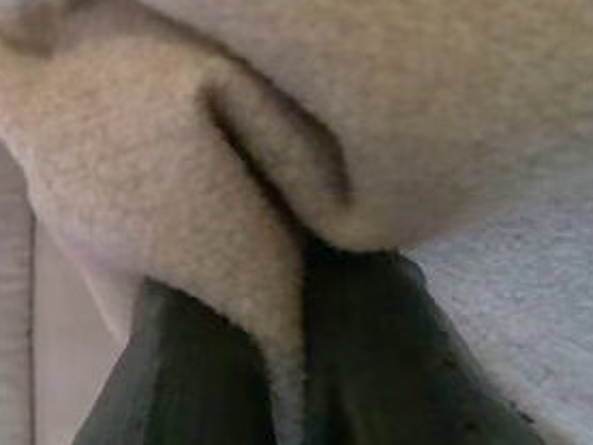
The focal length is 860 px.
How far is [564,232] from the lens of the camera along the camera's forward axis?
3.39 inches

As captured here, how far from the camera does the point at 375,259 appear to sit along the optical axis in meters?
0.07

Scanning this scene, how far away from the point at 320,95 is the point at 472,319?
45 mm

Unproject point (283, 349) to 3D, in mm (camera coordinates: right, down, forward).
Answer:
(-1, 10, 69)

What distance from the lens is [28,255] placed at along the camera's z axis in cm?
67.8

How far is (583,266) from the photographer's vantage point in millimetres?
92

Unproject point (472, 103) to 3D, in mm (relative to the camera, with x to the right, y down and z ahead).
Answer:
(13, -9, 65)

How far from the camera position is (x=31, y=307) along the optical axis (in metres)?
0.69

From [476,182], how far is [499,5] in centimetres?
1.4

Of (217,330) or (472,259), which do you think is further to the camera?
(472,259)

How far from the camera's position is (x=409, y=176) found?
0.07 m

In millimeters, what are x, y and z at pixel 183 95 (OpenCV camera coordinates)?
(-9, -10, 67)

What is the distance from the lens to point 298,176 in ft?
0.23

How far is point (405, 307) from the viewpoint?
68 mm

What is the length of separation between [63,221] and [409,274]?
0.03 metres

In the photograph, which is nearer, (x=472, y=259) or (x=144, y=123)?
(x=144, y=123)

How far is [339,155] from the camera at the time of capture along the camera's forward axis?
71 mm

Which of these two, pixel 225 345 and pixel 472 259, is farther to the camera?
pixel 472 259

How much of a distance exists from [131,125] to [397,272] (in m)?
0.02
